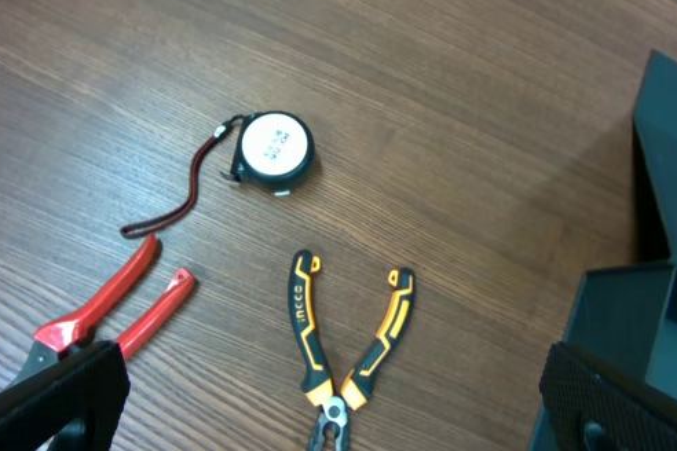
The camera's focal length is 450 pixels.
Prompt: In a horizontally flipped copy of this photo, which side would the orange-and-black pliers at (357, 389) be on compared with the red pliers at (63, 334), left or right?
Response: left

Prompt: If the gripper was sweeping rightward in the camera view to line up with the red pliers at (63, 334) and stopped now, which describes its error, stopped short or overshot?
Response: overshot

